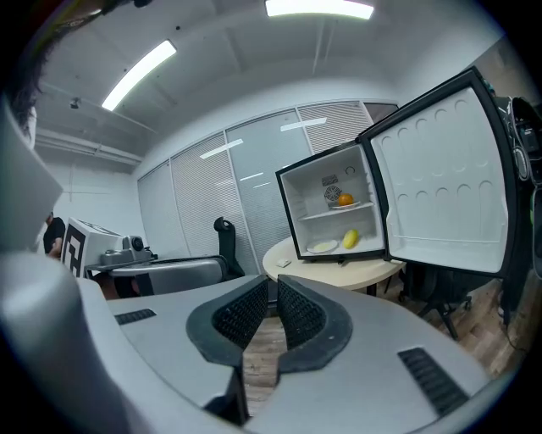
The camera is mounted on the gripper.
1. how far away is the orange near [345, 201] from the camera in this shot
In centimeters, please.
About 50.8 centimeters from the camera.
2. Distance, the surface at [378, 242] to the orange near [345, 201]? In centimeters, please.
22.8 centimeters
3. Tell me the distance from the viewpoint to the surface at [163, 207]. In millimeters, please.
Somewhere near 1814 millimeters.
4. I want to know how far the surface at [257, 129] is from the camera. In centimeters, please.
157.7 centimeters.
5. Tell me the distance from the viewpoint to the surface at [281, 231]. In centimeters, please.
Around 161.3 centimeters.
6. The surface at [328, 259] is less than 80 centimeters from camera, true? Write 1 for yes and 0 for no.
1
